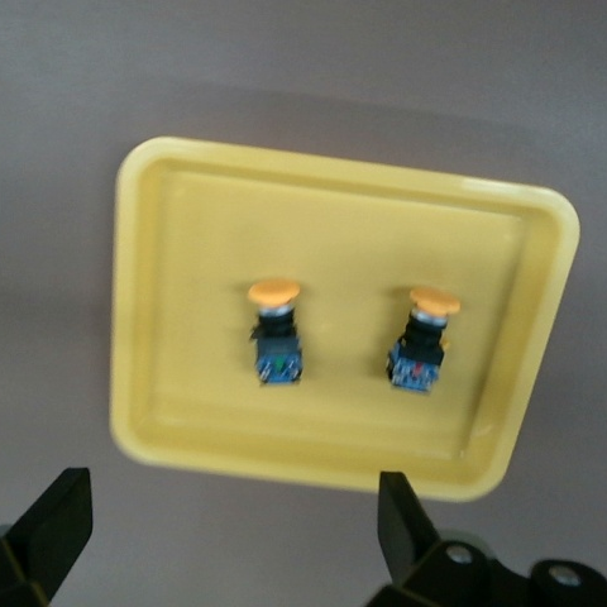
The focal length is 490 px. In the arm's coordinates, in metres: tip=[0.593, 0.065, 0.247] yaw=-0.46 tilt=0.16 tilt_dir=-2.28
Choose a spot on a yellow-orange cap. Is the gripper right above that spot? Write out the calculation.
Yellow-orange cap: pixel (271, 294)
Going straight down, the gripper lands at: (266, 310)
Offset right in the image ≈ 0.004 m
Offset up in the image ≈ 0.013 m
Image right, in the arm's axes = (cos(yaw), sin(yaw)) = (cos(-0.46), sin(-0.46)) = (0.896, -0.444)
Image up, in the arm's axes = (-sin(yaw), cos(yaw)) = (0.444, 0.896)
Move = offset right × image right + offset up × image up = 0.004 × (0.896, -0.444) + 0.013 × (0.444, 0.896) = (0.009, 0.010) m
New position = tip + move = (0.593, 0.065) + (0.009, 0.010) = (0.602, 0.075) m
Length of the move = √(0.009² + 0.010²) = 0.013 m
Lined up (within 0.02 m)? 0.013 < 0.02, so yes
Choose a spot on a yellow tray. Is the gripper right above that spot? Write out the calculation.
Yellow tray: pixel (216, 218)
Going straight down, the gripper lands at: (266, 310)
Offset right in the image ≈ -0.038 m
Offset up in the image ≈ 0.066 m
Image right, in the arm's axes = (cos(yaw), sin(yaw)) = (cos(-0.46), sin(-0.46)) = (0.896, -0.444)
Image up, in the arm's axes = (-sin(yaw), cos(yaw)) = (0.444, 0.896)
Move = offset right × image right + offset up × image up = -0.038 × (0.896, -0.444) + 0.066 × (0.444, 0.896) = (-0.005, 0.076) m
New position = tip + move = (0.593, 0.065) + (-0.005, 0.076) = (0.588, 0.141) m
Length of the move = √((-0.005)² + 0.076²) = 0.076 m
Lined up (within 0.02 m)? 0.076 ≥ 0.02, so no
